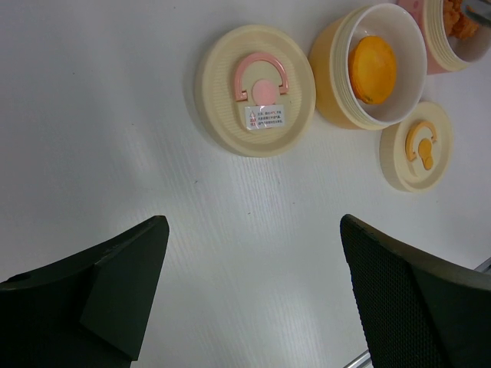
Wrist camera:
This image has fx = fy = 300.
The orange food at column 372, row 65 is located 0.23 m from the end effector's fingertips.
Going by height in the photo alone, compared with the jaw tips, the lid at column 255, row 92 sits higher.
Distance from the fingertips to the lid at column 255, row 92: 0.15 m.
